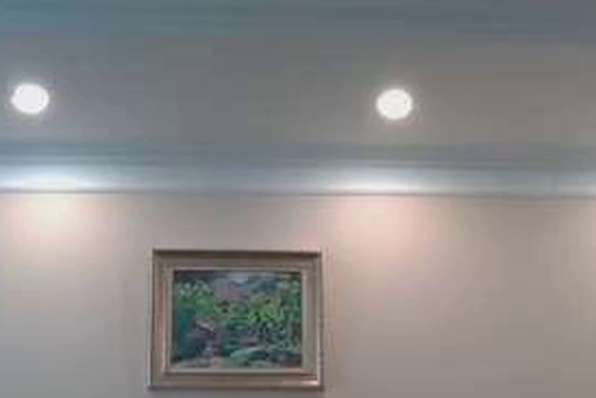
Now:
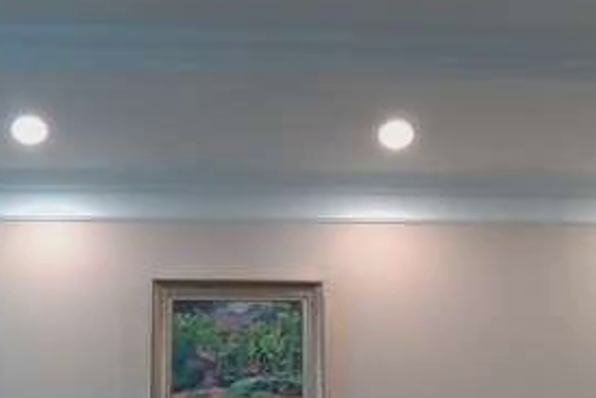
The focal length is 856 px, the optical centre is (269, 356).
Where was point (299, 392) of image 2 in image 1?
[298, 361]
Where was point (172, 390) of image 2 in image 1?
[173, 359]
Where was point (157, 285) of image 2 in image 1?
[158, 256]
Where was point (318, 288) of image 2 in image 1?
[317, 258]
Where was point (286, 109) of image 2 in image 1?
[285, 77]
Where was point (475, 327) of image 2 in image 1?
[473, 297]
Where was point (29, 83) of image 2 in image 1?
[30, 49]
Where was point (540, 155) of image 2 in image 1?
[538, 126]
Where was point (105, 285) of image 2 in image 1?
[105, 256]
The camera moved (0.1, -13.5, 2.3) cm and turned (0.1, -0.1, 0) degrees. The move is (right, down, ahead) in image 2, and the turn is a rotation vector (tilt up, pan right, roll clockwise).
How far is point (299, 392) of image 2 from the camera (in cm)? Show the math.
Match in image 1: (298, 361)
Lens distortion: small
Without the rotation = (298, 361) rotated by (-0.1, 0.1, 0) degrees = (299, 362)
Shift in y = 362 - 392 = -30 px
Pixels from centre = 362 - 356 = 6 px
Depth = (focal length * move down - pixels from centre * move ahead) / shift = (856 * (-13.5) - 6 * 2.3) / (-30) = (-11556 - 13.8) / (-30) = -11569.8 / (-30) = 385.7 cm
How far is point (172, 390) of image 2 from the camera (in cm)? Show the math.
Match in image 1: (173, 359)
Lens distortion: small
Without the rotation = (173, 359) rotated by (-0.1, 0.1, 0) degrees = (175, 360)
Shift in y = 360 - 390 = -30 px
Pixels from centre = 360 - 356 = 4 px
Depth = (focal length * move down - pixels from centre * move ahead) / shift = (856 * (-13.5) - 4 * 2.3) / (-30) = (-11556 - 9.2) / (-30) = -11565.2 / (-30) = 385.5 cm
